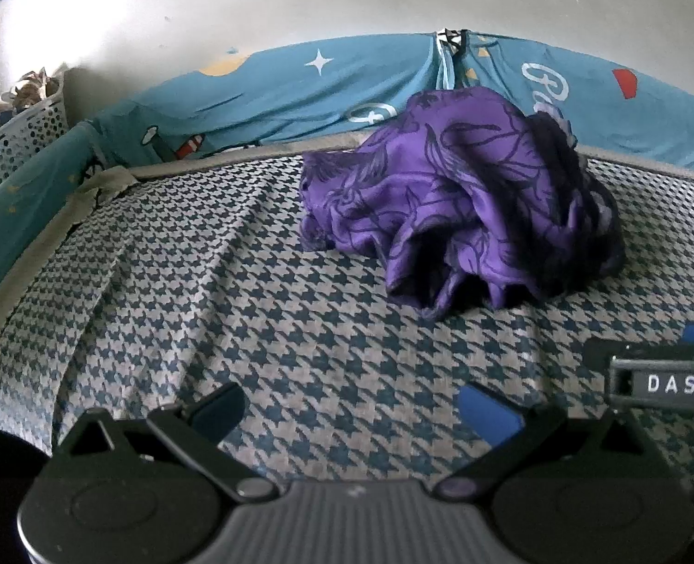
depth of the teal printed bumper at (302,97):
19.5 inches
estimated depth of the houndstooth bed cover at (256,309):
11.4 inches
the purple floral garment at (464,203) z distance from camera:
8.0 inches
distance camera to the point at (463,219):
8.0 inches
